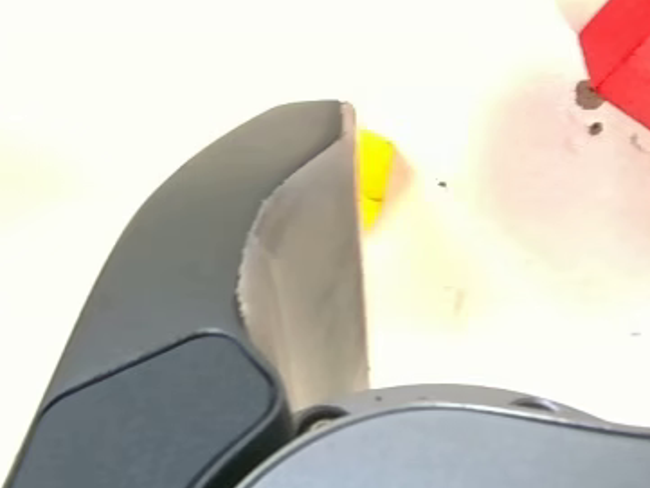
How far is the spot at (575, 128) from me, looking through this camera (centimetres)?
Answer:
Close to 24.7 centimetres.
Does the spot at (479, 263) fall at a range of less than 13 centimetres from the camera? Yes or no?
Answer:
No.
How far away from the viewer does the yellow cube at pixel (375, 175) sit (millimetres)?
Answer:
Its depth is about 252 millimetres.
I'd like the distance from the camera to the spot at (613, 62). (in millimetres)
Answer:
Roughly 189 millimetres.
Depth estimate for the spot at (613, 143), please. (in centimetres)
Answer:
It's about 24.8 centimetres away.
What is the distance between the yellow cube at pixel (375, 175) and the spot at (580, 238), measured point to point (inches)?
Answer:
Around 3.5 inches.
